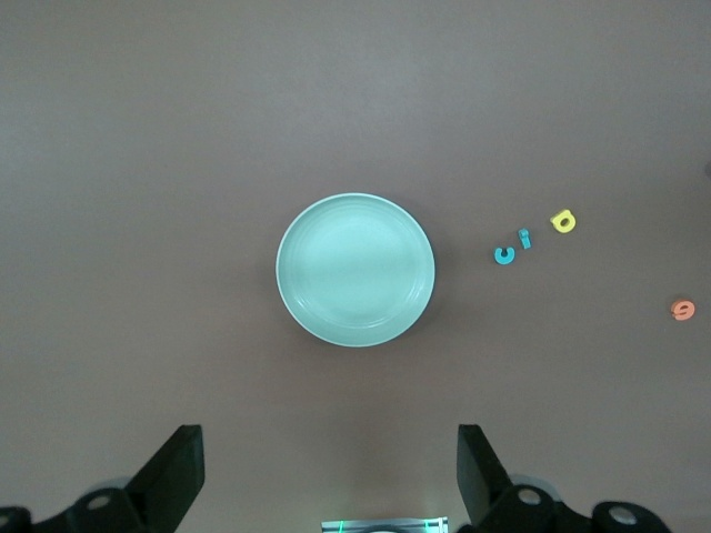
**Is it an upward or downward move in the gripper's image to point at the empty green plate at [356, 270]?
[1] down
[2] up**
2

**How far must I translate sideways so my jaws align with the empty green plate at [356, 270]?**
Right 0.6 cm

